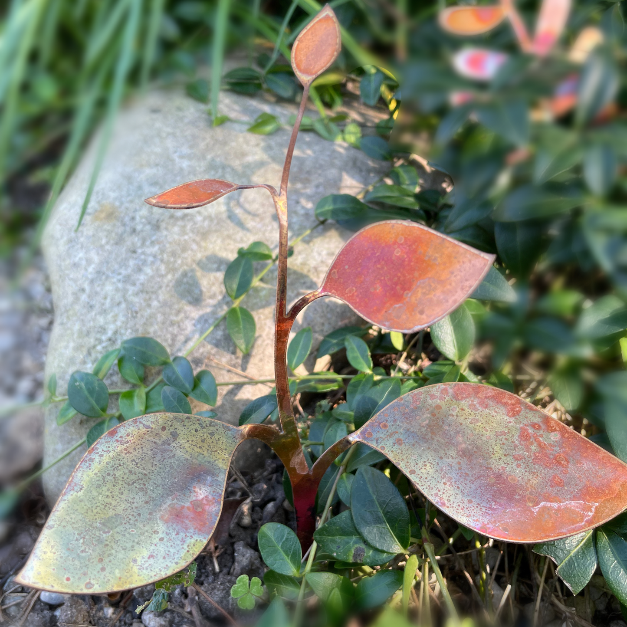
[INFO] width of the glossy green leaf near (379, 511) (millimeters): 26
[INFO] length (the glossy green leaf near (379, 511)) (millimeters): 44
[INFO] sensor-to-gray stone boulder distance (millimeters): 517
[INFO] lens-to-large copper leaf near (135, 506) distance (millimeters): 296
